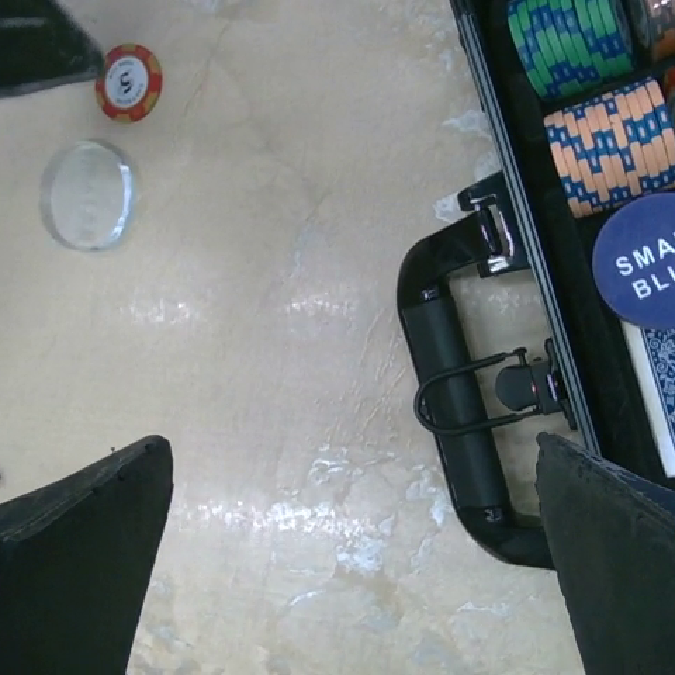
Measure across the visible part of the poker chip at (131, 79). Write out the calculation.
True size ≈ 3.9 cm
Opposite edges: (115, 118), (144, 48)
Size in the image = √((144 − 115)² + (118 − 48)²) = 76 px
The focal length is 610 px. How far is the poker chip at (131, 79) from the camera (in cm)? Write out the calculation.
Depth = focal length × true size ÷ size in the image = 610 × 3.9 ÷ 76 = 31.3 cm
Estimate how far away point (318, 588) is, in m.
0.297
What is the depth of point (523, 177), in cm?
21.2
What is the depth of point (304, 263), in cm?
29.1
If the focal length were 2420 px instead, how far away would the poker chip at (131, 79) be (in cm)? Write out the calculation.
Depth = focal length × true size ÷ size in the image = 2420 × 3.9 ÷ 76 = 124.2 cm
